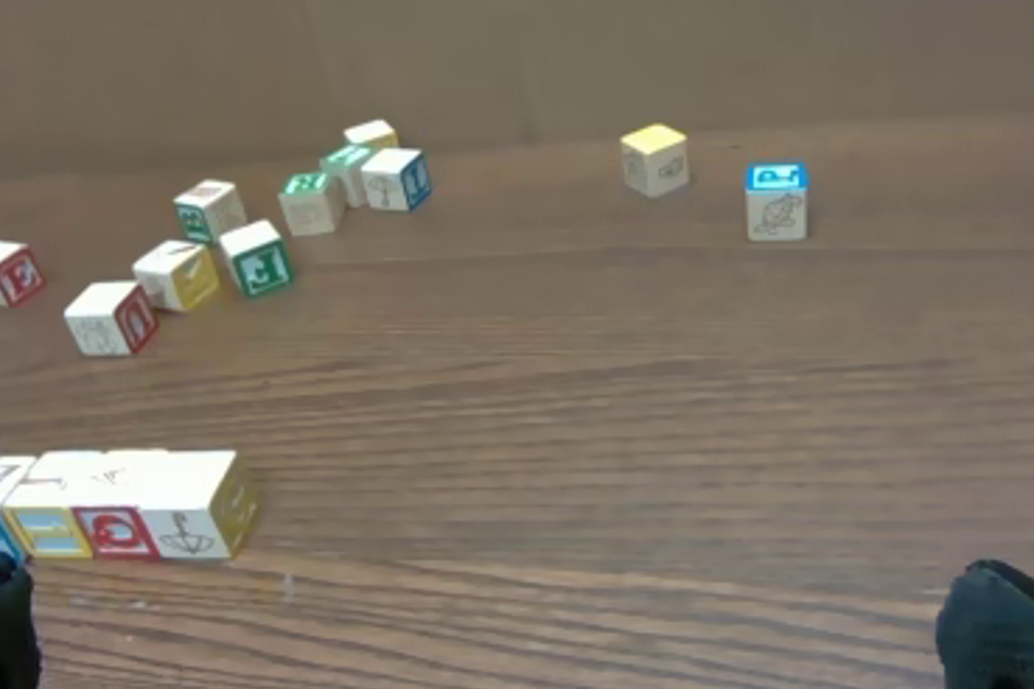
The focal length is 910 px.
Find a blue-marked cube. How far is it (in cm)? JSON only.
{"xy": [777, 191], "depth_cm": 46.1}
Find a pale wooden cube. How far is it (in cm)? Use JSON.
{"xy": [177, 275], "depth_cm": 50.7}
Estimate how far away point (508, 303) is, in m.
0.47
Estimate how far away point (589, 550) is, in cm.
32.2
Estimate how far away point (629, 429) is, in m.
0.37
